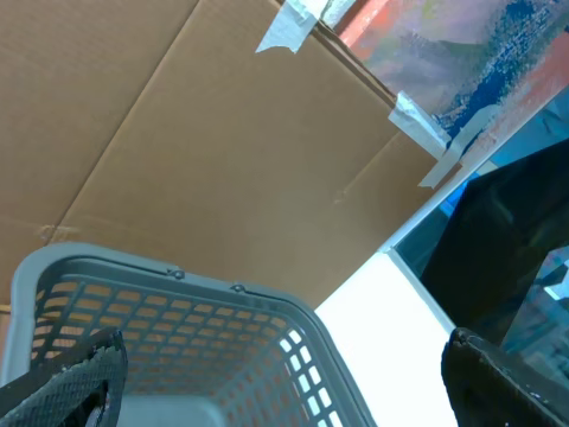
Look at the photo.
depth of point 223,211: 60.2 cm
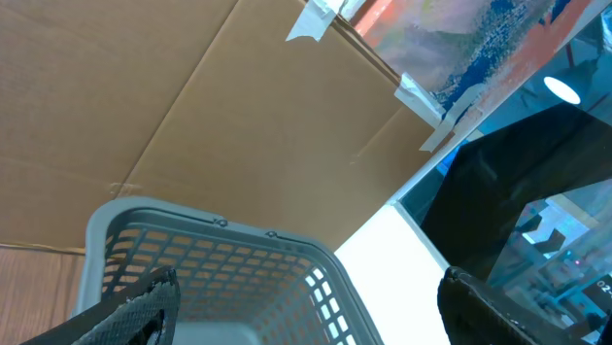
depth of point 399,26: 51.9 cm
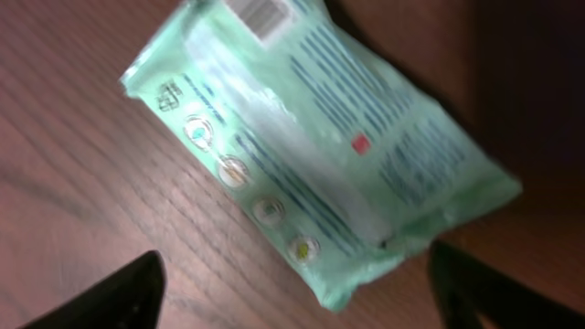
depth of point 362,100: 9.8 cm
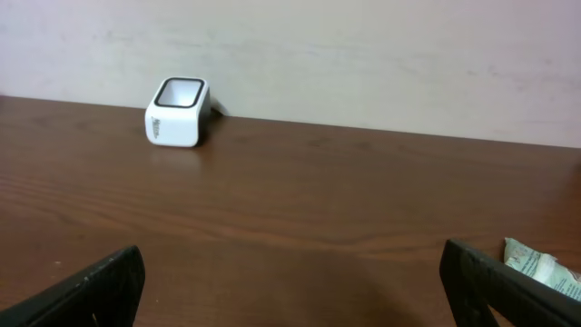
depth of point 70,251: 30.3 cm
